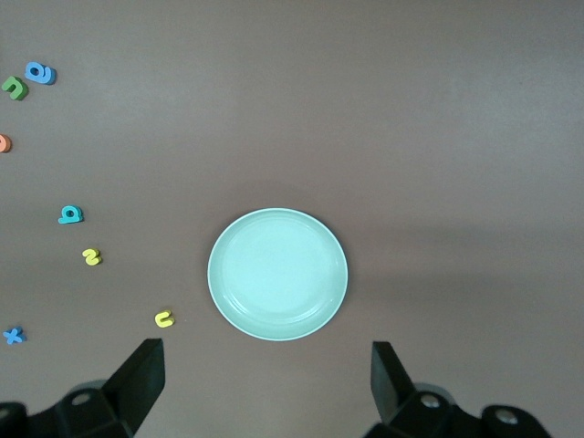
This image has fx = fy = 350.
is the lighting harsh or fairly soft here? it's fairly soft and a bit dim, with only faint shadows on the surface.
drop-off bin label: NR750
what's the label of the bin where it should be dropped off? NR750
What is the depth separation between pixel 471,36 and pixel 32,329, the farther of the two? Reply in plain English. Approximately 10.0 cm.
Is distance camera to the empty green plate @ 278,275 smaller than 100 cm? Yes
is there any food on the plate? no, the plate is empty.
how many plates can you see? there's just one plate.
